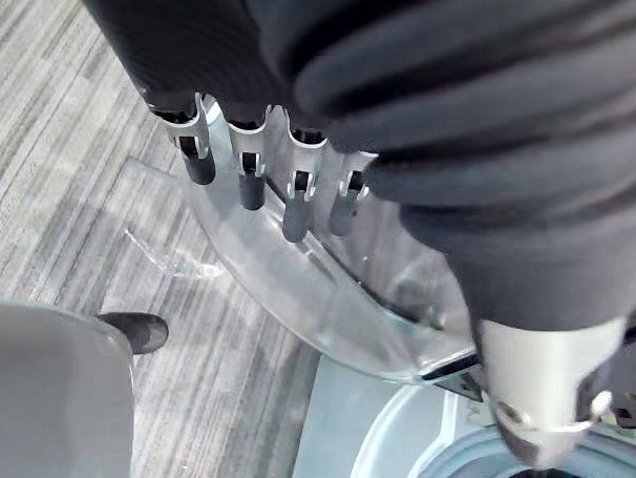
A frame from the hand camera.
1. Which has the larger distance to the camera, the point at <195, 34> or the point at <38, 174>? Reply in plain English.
Measured from the camera, the farther of the point at <195, 34> and the point at <38, 174> is the point at <38, 174>.
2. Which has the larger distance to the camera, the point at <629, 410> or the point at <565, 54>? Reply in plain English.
Measured from the camera, the farther of the point at <629, 410> and the point at <565, 54> is the point at <629, 410>.
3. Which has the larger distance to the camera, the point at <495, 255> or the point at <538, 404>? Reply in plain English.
Measured from the camera, the farther of the point at <495, 255> and the point at <538, 404> is the point at <538, 404>.
